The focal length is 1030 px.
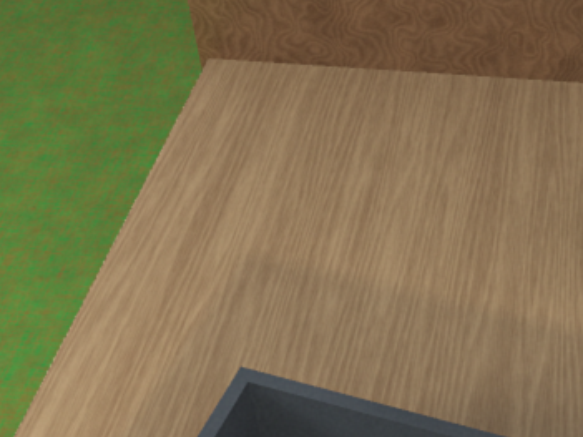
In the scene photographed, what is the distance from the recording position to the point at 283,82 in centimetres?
124.1

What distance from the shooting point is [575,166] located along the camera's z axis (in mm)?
1070

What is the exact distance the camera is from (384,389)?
0.874 meters

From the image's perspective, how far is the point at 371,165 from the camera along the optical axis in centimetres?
110.7

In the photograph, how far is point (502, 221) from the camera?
1018 mm

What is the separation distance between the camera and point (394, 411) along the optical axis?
707 millimetres
